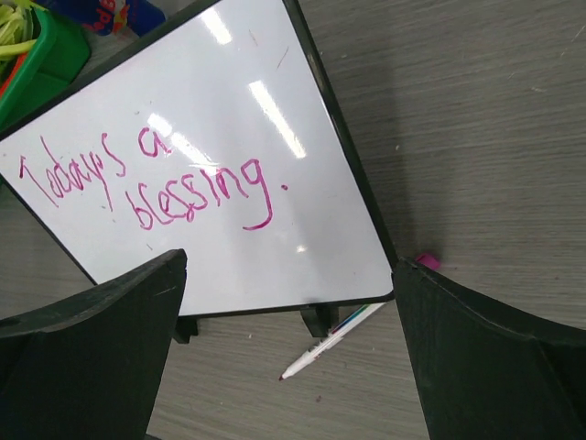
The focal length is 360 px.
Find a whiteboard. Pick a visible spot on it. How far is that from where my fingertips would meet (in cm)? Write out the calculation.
Where the fingertips would meet: at (287, 263), depth ~ 14.9 cm
Whiteboard: at (202, 147), depth ~ 22.7 cm
Forward = object depth - fingertip depth = 22.7 - 14.9 = 7.8 cm
Right of the fingertips ~ -5.5 cm
Down from the fingertips ~ -6.4 cm
Distance = sqrt(forward**2 + right**2 + down**2) = sqrt(7.8**2 + (-5.5)**2 + (-6.4)**2) = 11.5 cm
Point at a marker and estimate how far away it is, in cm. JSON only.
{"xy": [352, 321], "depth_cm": 27.9}
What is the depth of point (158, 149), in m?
0.235
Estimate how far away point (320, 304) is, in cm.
27.1
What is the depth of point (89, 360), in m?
0.082
